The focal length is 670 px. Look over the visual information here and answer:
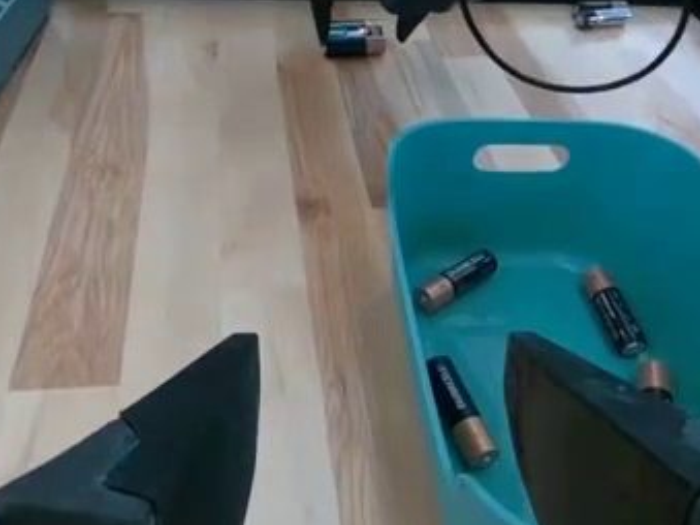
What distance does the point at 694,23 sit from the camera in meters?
0.629

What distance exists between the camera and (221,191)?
0.386 metres

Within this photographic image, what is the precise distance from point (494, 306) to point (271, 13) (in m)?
0.351

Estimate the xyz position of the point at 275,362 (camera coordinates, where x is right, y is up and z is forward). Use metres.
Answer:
(-0.034, -0.045, 0.303)

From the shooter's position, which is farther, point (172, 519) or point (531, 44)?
point (531, 44)

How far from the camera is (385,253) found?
36.3 centimetres

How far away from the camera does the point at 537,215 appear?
0.350 metres

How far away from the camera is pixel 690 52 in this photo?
22.98 inches

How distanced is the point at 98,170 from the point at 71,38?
0.174 metres

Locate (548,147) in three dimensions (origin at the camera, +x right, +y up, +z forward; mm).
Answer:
(109, 64, 376)

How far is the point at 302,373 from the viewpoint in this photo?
30.1 cm

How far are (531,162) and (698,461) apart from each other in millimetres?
335

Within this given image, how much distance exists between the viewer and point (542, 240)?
0.359m

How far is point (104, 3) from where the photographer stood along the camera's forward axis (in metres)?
0.549

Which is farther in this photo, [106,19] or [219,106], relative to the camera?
[106,19]

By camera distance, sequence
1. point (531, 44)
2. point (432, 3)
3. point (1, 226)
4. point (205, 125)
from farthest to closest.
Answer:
point (531, 44) → point (205, 125) → point (432, 3) → point (1, 226)

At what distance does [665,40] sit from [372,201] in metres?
0.368

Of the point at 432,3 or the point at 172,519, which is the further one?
the point at 432,3

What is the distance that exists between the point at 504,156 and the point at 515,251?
60 millimetres

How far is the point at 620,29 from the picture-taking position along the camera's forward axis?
1.980ft

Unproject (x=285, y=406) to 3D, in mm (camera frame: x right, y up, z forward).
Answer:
(-28, -61, 287)

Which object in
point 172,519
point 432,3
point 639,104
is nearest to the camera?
point 172,519

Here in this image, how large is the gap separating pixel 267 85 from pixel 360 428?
0.283 m
